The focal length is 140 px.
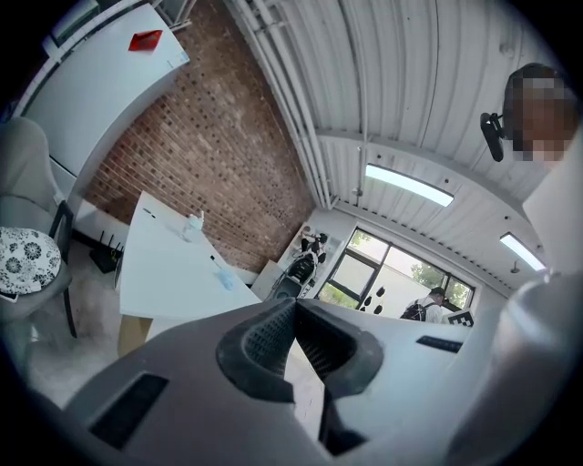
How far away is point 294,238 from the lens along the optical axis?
3.396 m

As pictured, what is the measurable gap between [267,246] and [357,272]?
231.2cm

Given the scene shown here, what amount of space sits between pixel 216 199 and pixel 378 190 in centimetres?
285.9

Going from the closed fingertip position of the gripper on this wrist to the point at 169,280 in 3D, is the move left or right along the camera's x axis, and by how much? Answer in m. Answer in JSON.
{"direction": "left", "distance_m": 0.415}

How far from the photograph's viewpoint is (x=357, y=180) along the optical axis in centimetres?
261.4

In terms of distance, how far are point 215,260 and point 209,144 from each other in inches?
50.27

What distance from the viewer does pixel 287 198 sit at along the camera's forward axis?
8.913 ft

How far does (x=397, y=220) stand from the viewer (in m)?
2.857

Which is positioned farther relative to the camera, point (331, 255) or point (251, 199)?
point (331, 255)

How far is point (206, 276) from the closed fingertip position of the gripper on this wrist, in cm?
63.1

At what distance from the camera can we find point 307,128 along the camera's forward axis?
1854 millimetres

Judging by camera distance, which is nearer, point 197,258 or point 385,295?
point 197,258

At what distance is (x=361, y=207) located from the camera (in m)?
3.349

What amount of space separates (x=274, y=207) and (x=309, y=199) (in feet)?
3.896

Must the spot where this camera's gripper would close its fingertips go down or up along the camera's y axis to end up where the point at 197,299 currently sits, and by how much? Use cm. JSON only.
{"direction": "down", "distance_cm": 17.2}

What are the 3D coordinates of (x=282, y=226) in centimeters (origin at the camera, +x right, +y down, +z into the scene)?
(-24.9, -12.8, 298.5)

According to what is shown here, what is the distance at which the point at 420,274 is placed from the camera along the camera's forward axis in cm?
269.1

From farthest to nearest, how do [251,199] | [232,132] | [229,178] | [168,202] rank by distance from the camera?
[251,199] → [229,178] → [232,132] → [168,202]

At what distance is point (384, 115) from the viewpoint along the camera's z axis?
1239mm

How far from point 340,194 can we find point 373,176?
5.258ft

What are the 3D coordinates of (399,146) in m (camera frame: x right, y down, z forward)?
(1.375, -1.129, 1.381)

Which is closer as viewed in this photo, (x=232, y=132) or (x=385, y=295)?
(x=232, y=132)

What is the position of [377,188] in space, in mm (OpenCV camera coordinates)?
(1668, -869, 2470)

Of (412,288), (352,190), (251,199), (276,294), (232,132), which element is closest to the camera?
(232,132)

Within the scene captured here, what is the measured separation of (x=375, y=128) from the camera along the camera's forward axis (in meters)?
1.495

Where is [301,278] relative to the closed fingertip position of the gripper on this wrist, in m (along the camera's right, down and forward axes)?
(0.089, 0.623, 1.819)

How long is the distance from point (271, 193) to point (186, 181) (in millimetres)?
1348
